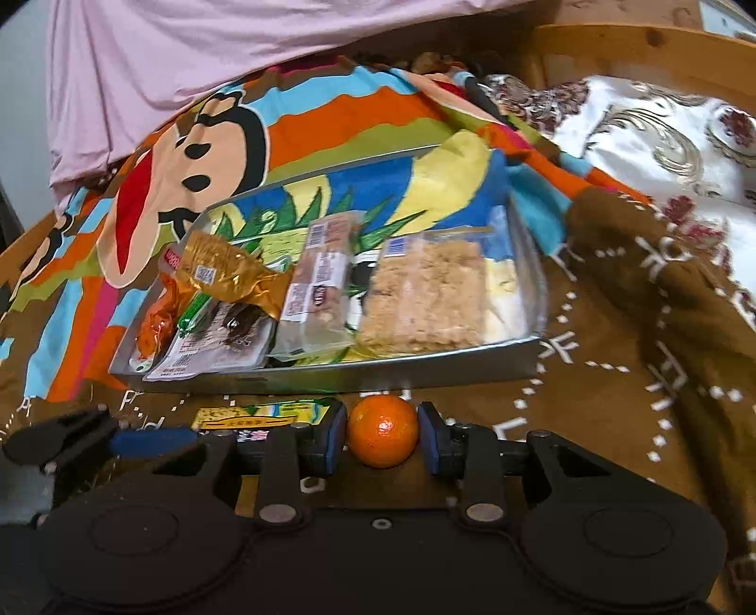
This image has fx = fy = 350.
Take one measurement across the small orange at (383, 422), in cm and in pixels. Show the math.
Actual size ≈ 3.0 cm
Edge pixels: (383, 393), (383, 468)
Size in pixels = 468 − 393 = 75 px
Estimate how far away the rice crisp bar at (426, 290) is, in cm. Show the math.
Actual size ≈ 8.0 cm
Edge pixels: (368, 289), (488, 292)
Size in pixels = √((488 − 368)² + (292 − 289)²) = 120 px
Distance from the camera = focal length × actual size / size in pixels = 350 × 8.0 / 120 = 23.3 cm
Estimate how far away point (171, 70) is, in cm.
51.1
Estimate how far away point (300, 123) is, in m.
0.434
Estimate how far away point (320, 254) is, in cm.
25.8
